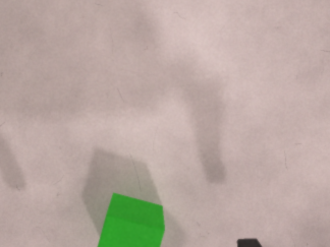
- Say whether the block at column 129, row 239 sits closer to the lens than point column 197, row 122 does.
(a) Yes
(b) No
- a
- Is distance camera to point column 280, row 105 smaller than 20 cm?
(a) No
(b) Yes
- b
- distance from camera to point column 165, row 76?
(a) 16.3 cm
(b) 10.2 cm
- a
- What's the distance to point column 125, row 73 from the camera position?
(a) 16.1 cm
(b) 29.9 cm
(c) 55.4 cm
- a
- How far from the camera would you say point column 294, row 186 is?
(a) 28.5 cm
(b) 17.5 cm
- b
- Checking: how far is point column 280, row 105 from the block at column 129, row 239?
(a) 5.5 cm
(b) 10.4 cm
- b
